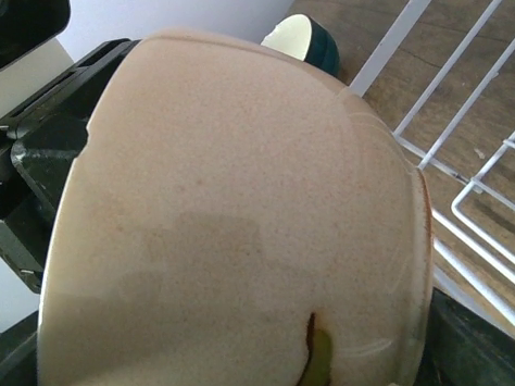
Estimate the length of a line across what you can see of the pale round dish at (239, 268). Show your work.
Physical size ≈ 6.7 cm
Edge pixels: (55, 224), (429, 224)
Size in pixels = 429 - 55 = 374 px
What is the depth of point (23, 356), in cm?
6.4
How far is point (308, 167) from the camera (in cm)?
7.4
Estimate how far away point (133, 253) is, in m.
0.066
